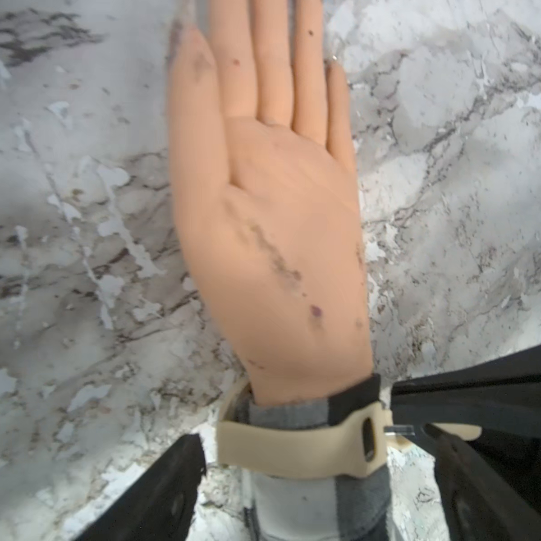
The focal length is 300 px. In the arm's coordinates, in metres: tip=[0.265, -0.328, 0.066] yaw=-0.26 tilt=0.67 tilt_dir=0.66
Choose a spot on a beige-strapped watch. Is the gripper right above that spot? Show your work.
Beige-strapped watch: at (291, 445)
Going straight down, the gripper lands at: (305, 436)
Gap right in the image ≈ -0.005 m
Gap up in the image ≈ -0.002 m
Image right, in the arm's axes = (cos(yaw), sin(yaw)) = (cos(-0.26), sin(-0.26)) = (0.966, -0.257)
Image up, in the arm's axes = (-sin(yaw), cos(yaw)) = (0.257, 0.966)
Move = gap right × image right + gap up × image up = -0.005 × (0.966, -0.257) + (-0.002) × (0.257, 0.966) = (-0.005, -0.001) m
Target = tip + move = (0.265, -0.328) + (-0.005, -0.001) = (0.260, -0.329) m
Length of the move = √((-0.005)² + (-0.001)²) = 0.005 m
Lined up (within 0.02 m)? 0.005 < 0.02, so yes
